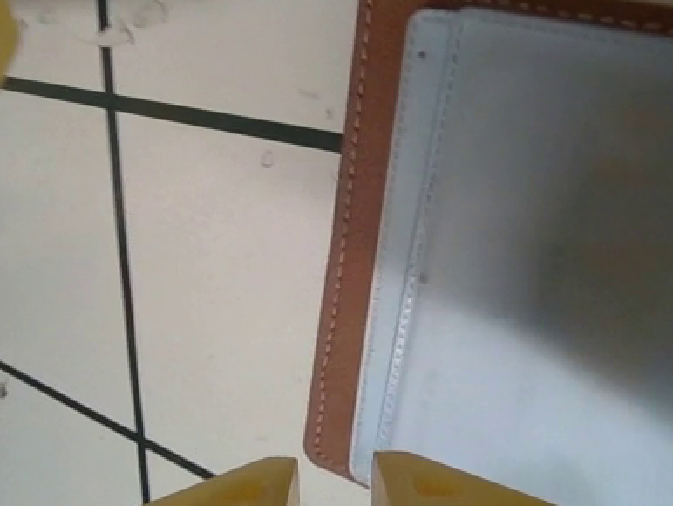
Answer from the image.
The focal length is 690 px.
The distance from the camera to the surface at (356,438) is 14.4 cm.
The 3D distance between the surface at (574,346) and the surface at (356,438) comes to 5.4 cm.
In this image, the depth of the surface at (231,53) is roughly 14.0 cm.
